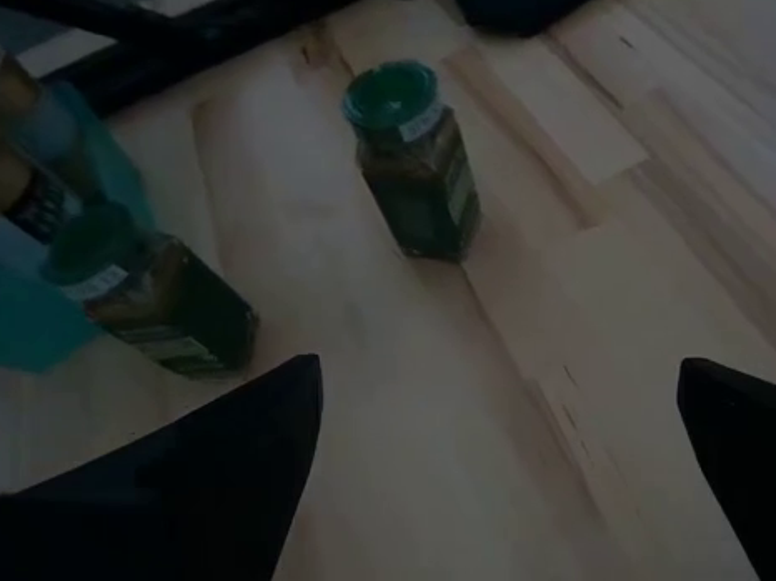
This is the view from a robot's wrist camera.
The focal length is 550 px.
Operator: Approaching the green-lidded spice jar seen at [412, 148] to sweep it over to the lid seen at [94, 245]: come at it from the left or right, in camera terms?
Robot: right
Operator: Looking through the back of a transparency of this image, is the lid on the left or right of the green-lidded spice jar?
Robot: right
